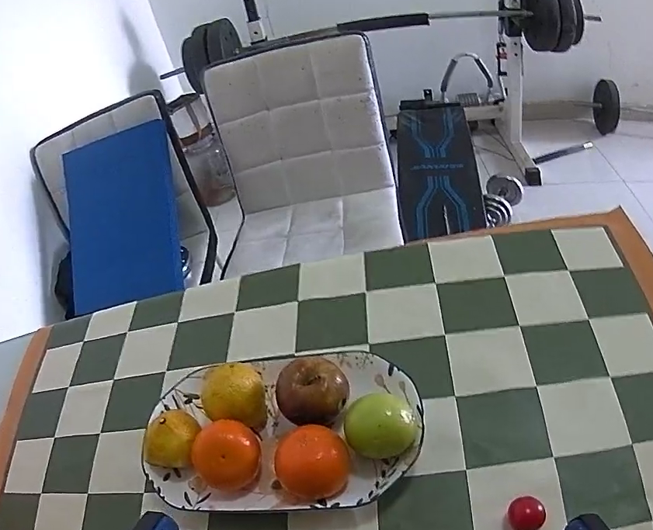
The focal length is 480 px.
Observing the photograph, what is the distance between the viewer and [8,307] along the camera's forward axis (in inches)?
37.87

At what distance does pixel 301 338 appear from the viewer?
517mm

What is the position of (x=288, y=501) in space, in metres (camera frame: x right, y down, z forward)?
(-0.035, 0.194, 0.362)

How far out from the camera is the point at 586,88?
2.11 metres

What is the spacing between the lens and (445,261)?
0.56 meters

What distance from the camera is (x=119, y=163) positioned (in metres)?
1.07

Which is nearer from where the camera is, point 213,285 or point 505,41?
point 213,285

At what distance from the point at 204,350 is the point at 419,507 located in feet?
1.00

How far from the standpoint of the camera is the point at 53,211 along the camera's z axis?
1191mm

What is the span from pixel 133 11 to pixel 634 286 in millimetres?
2087

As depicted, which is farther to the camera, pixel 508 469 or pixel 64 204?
pixel 64 204

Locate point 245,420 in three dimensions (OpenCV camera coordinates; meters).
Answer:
(-0.075, 0.138, 0.413)

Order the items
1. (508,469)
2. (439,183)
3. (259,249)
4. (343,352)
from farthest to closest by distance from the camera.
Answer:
(439,183) → (259,249) → (343,352) → (508,469)

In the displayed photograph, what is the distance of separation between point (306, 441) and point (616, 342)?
0.33 m

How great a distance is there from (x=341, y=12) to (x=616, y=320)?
6.329ft

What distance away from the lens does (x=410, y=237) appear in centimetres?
152.1

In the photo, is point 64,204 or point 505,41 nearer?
point 64,204

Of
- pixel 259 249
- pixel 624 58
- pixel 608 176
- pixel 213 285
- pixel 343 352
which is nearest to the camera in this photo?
pixel 343 352

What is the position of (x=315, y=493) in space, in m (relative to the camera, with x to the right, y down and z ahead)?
(-0.011, 0.178, 0.346)

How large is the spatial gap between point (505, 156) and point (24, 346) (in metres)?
1.98

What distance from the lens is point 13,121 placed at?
1.04 metres

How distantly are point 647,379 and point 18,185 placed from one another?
4.402 ft

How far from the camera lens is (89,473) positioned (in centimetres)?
45.1
